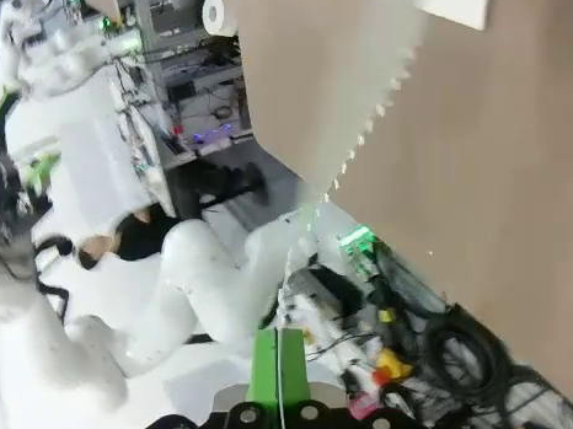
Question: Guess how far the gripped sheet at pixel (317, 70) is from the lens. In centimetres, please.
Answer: It's roughly 61.0 cm from the lens.

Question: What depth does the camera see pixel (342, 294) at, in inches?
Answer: Maybe 42.1 in.

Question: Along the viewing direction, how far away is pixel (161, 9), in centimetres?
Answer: 219.7 cm from the camera.

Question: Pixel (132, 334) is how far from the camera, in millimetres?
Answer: About 845 mm.

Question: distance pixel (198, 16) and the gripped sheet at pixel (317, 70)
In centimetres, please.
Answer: It's about 191.6 cm.

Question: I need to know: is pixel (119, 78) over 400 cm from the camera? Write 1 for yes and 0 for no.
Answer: 0

